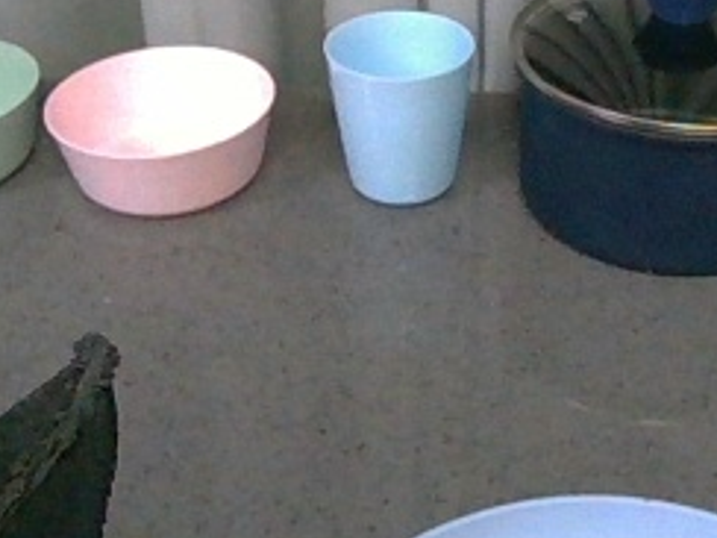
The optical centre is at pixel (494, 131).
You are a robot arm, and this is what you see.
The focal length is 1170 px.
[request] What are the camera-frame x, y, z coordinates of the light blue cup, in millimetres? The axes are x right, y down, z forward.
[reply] (-50, -4, 578)
